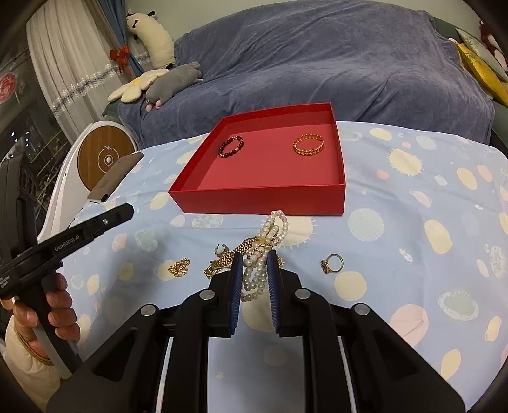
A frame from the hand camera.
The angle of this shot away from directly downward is 44 deg.
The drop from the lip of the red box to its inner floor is 4.8 cm.
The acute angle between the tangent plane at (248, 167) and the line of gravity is 89 deg.
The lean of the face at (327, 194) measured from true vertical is 0 deg.
